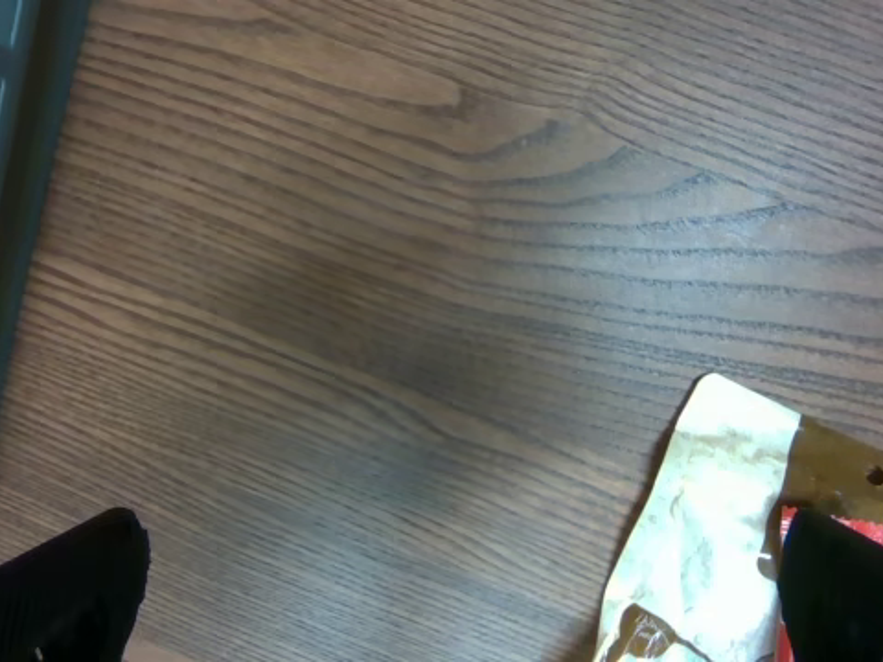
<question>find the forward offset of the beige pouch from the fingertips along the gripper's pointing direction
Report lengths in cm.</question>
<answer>12.2</answer>
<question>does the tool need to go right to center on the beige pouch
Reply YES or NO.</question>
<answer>YES</answer>
